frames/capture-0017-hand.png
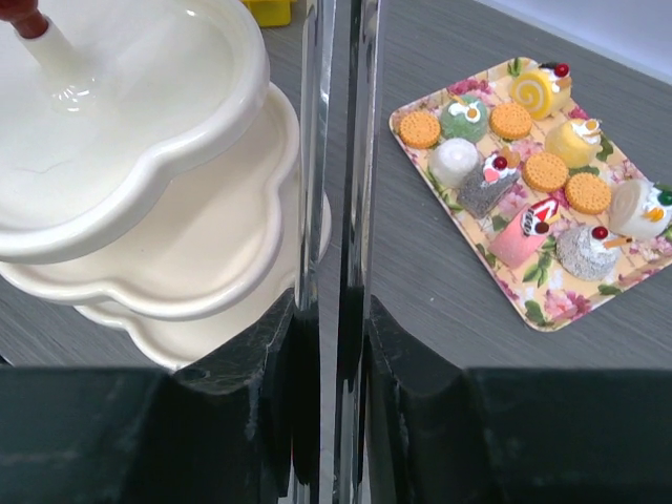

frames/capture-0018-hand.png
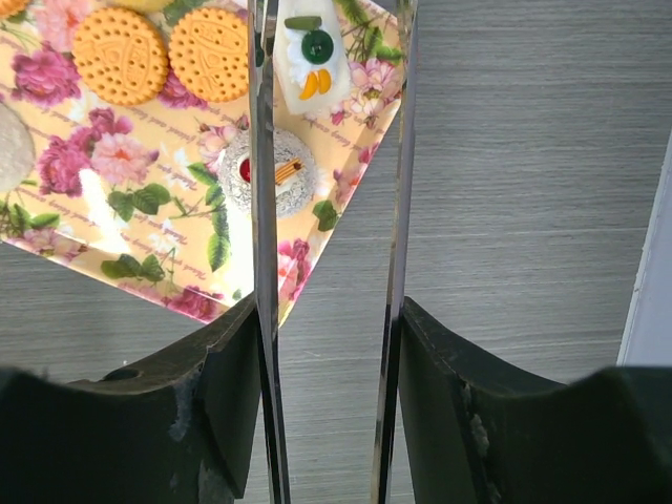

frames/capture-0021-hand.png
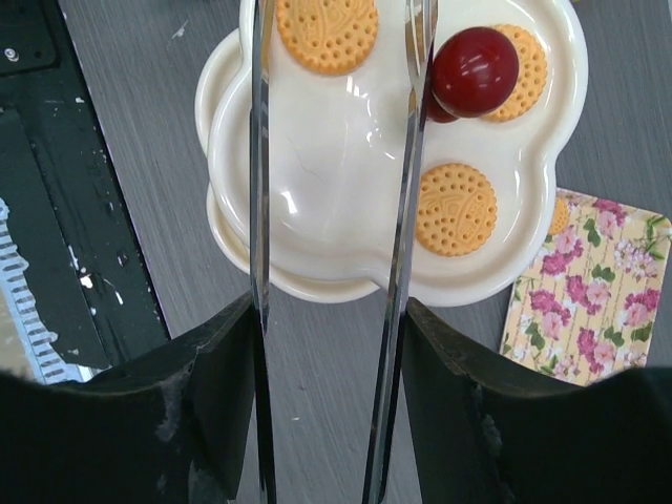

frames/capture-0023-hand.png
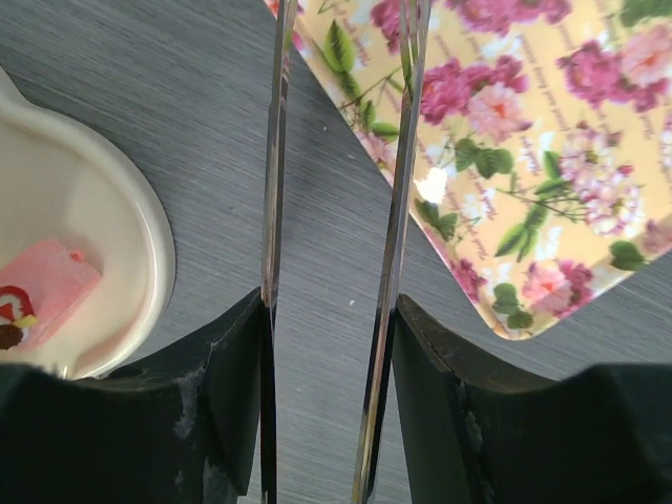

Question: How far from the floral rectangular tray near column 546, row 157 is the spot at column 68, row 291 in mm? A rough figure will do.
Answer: Just about 276 millimetres.

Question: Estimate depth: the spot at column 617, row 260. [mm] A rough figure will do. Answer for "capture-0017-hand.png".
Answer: Depth: 395 millimetres.

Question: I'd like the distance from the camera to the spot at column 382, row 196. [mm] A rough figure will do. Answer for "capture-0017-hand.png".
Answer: I'd estimate 457 millimetres.

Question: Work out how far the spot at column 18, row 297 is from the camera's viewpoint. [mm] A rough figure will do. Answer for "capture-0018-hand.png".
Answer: I'd estimate 265 millimetres.

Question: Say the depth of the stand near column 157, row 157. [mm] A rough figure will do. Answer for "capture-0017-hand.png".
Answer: Estimated at 187 millimetres.

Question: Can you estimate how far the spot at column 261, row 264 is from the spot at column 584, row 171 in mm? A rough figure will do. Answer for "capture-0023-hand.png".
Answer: About 202 millimetres.

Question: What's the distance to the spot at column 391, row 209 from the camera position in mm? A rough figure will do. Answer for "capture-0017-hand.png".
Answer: About 452 millimetres from the camera.

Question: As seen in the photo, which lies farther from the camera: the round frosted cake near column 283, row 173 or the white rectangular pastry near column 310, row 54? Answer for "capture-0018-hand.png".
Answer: The round frosted cake is more distant.

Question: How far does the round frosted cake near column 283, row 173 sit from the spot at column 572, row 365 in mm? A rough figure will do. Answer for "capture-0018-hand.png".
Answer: My estimate is 270 millimetres.

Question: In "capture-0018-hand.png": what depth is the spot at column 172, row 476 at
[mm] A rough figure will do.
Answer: The depth is 67 millimetres.

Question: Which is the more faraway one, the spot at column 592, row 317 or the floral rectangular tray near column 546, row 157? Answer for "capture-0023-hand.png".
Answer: I think the spot at column 592, row 317.

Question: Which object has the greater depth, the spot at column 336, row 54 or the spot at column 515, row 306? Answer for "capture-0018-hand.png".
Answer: The spot at column 515, row 306 sits farther back.

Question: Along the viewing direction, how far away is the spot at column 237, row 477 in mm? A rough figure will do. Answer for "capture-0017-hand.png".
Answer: Depth: 64 millimetres.

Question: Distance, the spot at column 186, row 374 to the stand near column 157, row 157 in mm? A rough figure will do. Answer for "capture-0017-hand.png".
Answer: Just about 143 millimetres.

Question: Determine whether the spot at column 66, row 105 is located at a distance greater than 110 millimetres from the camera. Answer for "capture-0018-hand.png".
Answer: yes

